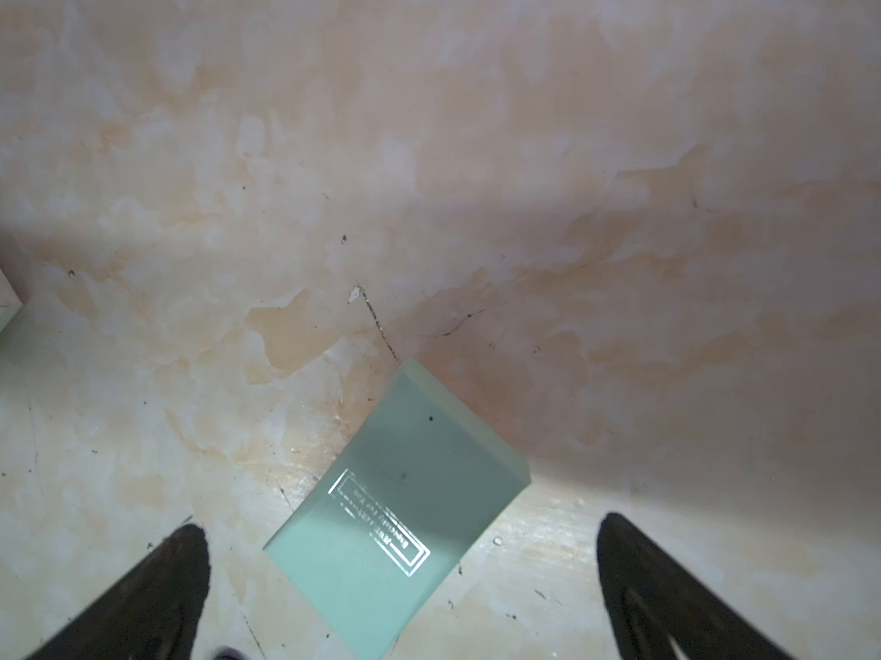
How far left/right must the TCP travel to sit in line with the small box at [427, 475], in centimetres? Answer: 0.6 right
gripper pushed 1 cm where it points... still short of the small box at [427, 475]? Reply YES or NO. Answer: YES.
